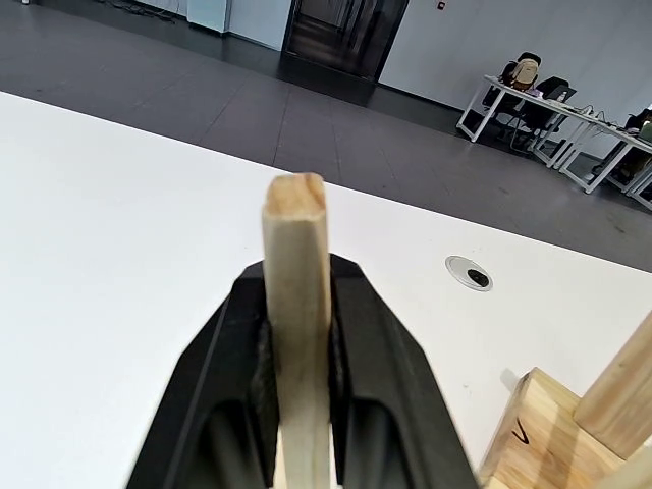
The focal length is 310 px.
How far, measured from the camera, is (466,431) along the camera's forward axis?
24.3cm

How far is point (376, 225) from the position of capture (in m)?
0.437

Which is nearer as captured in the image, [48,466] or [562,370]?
[48,466]

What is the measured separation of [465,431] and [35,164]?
485mm

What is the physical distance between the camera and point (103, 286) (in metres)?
0.244

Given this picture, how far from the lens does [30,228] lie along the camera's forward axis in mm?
264

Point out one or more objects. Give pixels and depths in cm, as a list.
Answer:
- loose crossbar [296, 255]: 6.2 cm

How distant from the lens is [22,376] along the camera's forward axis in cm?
18.3

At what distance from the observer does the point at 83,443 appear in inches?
6.63

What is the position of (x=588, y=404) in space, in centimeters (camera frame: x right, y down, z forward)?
(20.6, 11.6, 23.7)

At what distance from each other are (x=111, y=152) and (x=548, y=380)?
1.715ft

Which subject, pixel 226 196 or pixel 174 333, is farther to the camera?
pixel 226 196

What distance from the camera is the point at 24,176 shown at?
30.8 centimetres

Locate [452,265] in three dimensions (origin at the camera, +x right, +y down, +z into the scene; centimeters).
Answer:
(18.0, 1.4, 41.8)

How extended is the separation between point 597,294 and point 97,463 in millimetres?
629

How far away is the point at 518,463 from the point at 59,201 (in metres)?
0.439

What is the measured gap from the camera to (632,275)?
1.867ft
